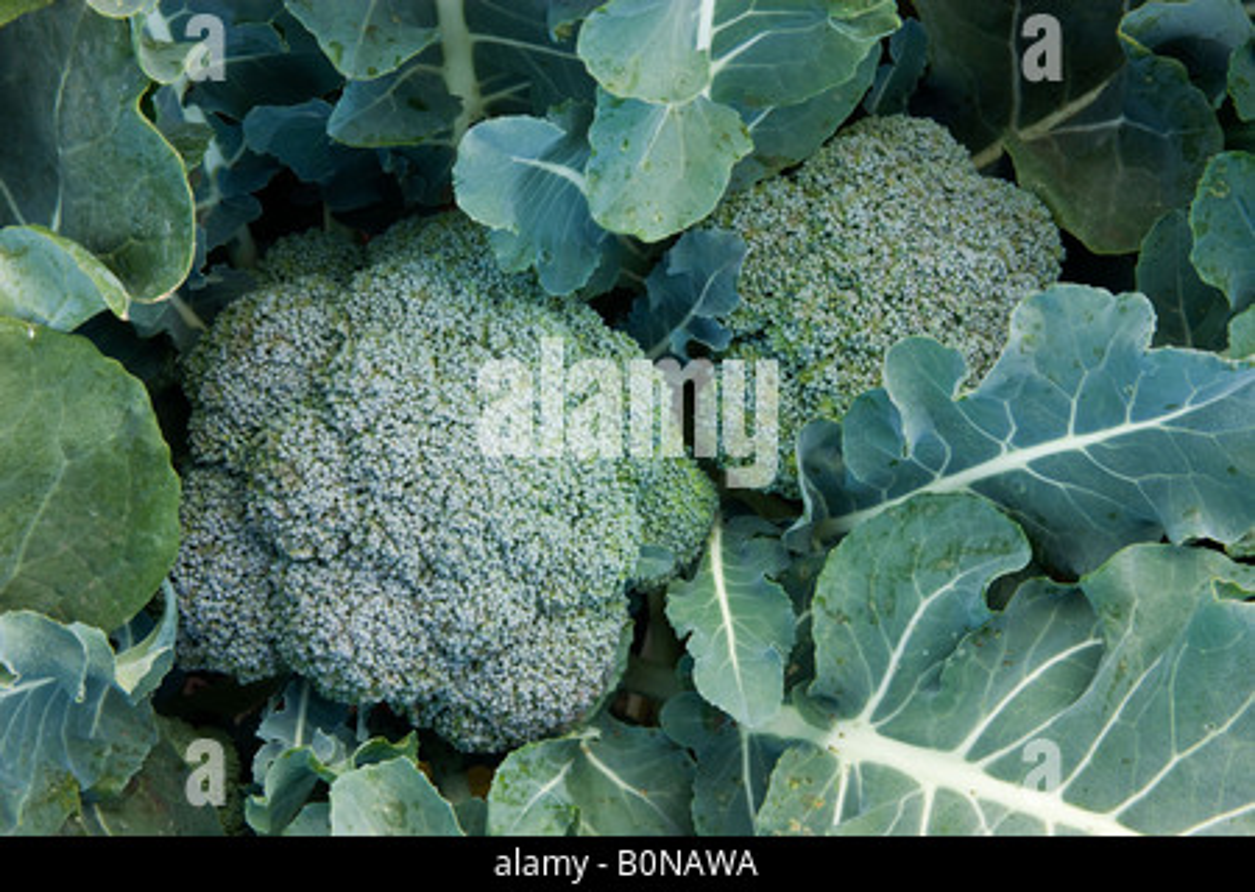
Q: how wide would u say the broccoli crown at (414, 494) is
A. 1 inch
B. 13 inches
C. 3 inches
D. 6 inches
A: D.
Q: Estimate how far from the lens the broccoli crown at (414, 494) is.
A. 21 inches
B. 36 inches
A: A.
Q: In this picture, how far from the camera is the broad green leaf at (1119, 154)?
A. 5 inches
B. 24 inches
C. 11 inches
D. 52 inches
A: B.
